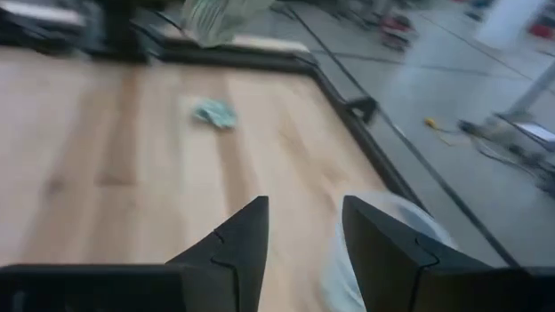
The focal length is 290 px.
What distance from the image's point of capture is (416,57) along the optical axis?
3.635 meters

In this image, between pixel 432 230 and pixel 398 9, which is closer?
pixel 432 230

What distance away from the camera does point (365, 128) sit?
18.66 inches

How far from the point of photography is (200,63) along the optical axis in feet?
1.742

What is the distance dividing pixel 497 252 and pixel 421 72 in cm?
239.5

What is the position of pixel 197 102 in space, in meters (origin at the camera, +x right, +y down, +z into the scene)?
(-0.122, -0.082, 0.443)

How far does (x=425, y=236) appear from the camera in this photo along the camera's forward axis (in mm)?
71

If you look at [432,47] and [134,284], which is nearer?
[134,284]

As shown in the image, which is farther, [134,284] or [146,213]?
[146,213]

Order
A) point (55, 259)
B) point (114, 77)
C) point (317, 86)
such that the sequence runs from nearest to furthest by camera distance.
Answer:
point (55, 259) → point (114, 77) → point (317, 86)

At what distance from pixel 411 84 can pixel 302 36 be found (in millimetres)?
1339

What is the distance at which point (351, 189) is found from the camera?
381mm

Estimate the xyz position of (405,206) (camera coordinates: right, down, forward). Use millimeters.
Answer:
(115, 45, 257)

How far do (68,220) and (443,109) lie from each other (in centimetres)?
312.2

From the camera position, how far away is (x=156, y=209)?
0.955 ft

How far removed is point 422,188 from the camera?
1836 millimetres

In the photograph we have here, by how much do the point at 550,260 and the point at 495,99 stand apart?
88.88 inches

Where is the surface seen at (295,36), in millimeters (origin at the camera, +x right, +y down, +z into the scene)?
(210, -1361, 3294)

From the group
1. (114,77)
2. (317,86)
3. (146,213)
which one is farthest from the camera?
(317,86)

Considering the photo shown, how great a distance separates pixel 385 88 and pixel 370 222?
118.79 inches

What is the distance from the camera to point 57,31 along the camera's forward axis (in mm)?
456

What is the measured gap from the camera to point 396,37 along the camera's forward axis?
3.892 m

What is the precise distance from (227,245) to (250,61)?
53.4 centimetres
